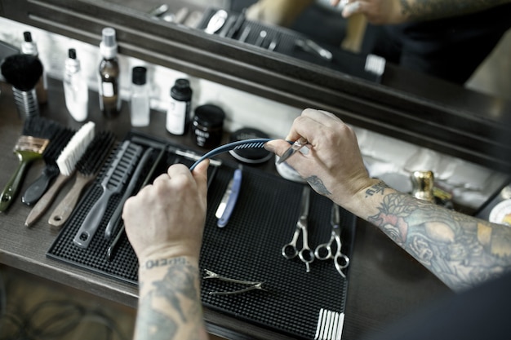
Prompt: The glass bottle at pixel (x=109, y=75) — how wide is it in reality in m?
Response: Close to 0.032 m.

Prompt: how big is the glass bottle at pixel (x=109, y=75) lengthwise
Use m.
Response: I'd say 0.148 m.

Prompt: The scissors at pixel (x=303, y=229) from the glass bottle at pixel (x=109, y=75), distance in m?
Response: Roughly 0.401 m in a straight line.

